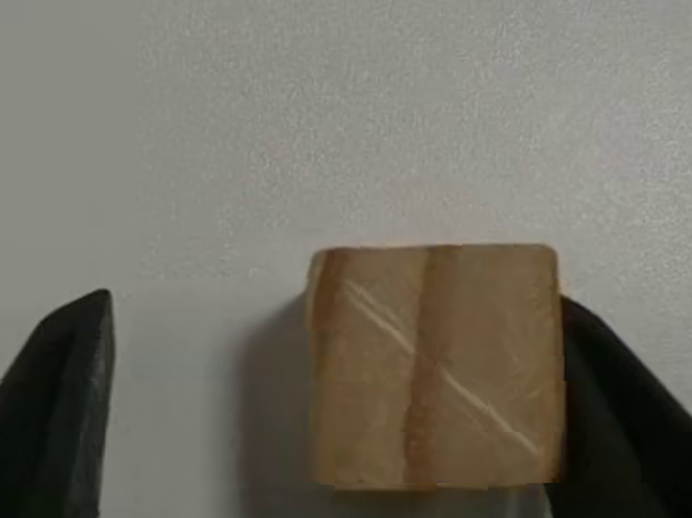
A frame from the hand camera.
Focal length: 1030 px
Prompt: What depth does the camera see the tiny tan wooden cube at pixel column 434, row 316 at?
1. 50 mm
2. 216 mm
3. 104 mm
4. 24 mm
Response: 3. 104 mm

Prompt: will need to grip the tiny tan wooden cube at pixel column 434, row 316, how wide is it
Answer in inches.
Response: 1.0 in

